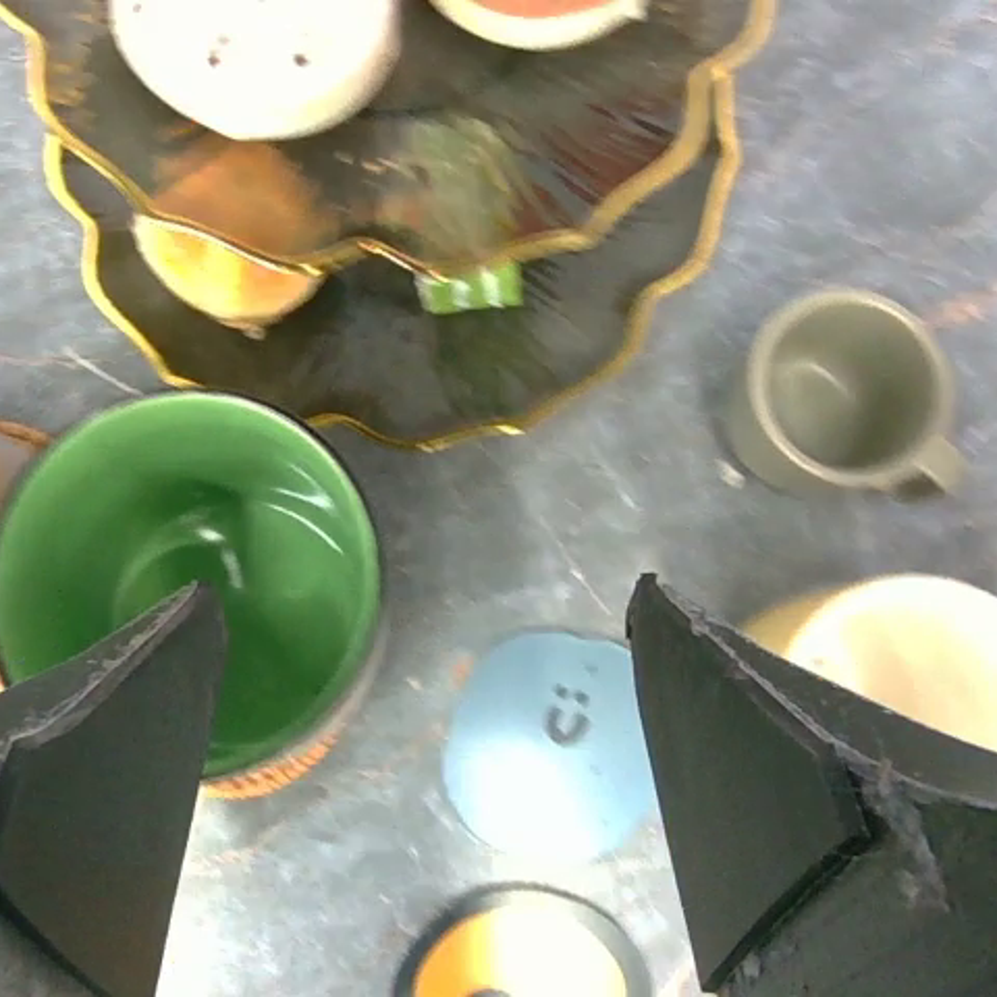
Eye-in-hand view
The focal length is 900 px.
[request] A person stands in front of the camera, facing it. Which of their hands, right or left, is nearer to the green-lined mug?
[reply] right
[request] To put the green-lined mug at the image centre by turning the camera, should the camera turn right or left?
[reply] left
